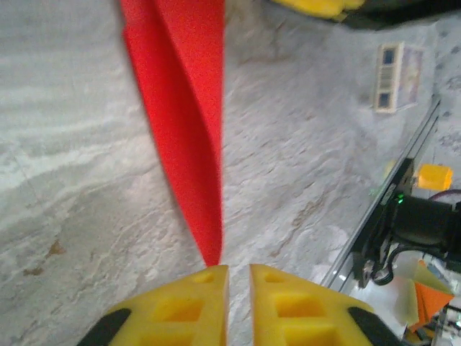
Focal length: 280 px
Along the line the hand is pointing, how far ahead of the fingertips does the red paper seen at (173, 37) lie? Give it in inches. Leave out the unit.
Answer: 1.5
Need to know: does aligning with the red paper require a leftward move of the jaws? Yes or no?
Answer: yes
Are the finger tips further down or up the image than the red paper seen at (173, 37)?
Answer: down
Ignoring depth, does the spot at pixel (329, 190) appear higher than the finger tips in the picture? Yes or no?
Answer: yes
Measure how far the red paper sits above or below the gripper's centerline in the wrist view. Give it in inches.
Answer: up 2.8
